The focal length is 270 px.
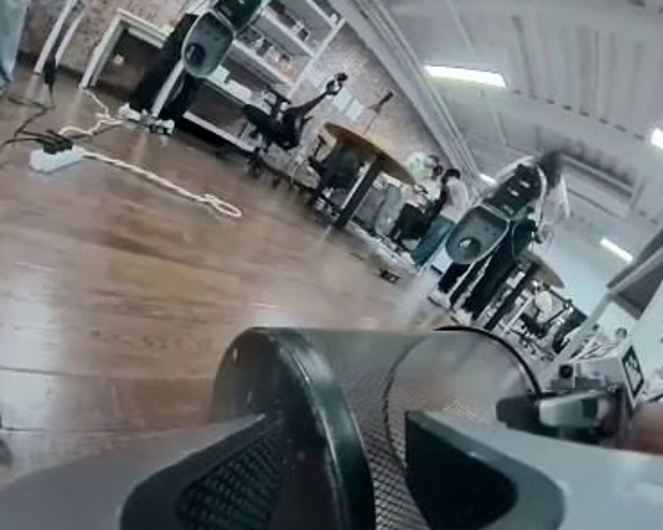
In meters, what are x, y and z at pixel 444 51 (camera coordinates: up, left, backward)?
(3.034, -1.507, -3.134)

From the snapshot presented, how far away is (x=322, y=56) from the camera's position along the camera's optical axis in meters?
3.29

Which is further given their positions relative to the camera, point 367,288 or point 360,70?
point 360,70

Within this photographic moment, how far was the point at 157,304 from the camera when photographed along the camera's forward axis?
35.3 cm

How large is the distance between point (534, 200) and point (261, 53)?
296.6cm

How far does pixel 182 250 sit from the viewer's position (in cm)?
53.0

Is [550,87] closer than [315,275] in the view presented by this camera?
No

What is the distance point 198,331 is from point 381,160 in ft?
7.26

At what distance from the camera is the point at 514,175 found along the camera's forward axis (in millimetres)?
1374

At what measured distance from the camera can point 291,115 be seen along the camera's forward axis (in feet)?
7.45

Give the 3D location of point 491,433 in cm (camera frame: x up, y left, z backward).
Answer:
(-4.6, -4.3, -5.8)

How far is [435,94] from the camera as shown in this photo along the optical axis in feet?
12.97

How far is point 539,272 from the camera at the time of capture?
1709mm

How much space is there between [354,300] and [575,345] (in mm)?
1069

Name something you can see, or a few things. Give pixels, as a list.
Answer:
- dark base ring [326, 459]

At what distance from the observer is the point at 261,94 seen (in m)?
2.91

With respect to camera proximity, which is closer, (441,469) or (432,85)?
(441,469)

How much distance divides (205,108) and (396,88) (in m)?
3.09
